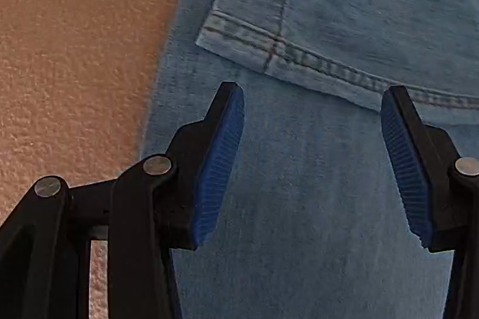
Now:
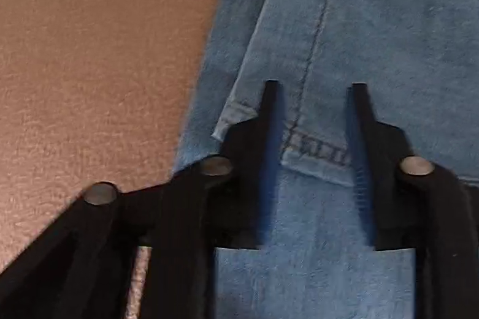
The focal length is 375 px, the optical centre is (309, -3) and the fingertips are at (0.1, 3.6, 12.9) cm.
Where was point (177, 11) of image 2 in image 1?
out of view
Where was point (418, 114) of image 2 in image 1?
[391, 39]
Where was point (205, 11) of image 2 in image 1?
out of view
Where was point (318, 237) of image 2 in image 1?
[308, 153]
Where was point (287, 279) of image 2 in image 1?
[278, 200]
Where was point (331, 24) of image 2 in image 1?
out of view
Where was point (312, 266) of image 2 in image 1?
[303, 184]
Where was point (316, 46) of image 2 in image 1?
out of view
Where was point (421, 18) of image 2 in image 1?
out of view
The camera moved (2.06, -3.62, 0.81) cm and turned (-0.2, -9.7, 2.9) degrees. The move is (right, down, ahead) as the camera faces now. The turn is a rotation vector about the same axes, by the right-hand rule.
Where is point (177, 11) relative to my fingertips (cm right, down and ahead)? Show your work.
In image 1: out of view, so can't triangulate
Estimated depth ≈ 17.4 cm
Right of the camera ≈ -6.4 cm
Down from the camera ≈ 0.7 cm
From the fingertips = (right, down, depth) - fingertips = (-6.4, 0.7, 17.4) - (0.1, 3.6, 12.9) = (-6.5, -2.9, 4.5) cm
Between the fingers? no
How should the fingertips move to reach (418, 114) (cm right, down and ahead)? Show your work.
In image 1: (391, 39)
Lens distortion: too large to triangulate
Estimated depth ≈ 15.8 cm
Right of the camera ≈ 4.9 cm
Down from the camera ≈ 5.3 cm
From the fingertips = (right, down, depth) - fingertips = (4.9, 5.3, 15.8) - (0.1, 3.6, 12.9) = (4.8, 1.7, 2.9) cm
Between the fingers? no
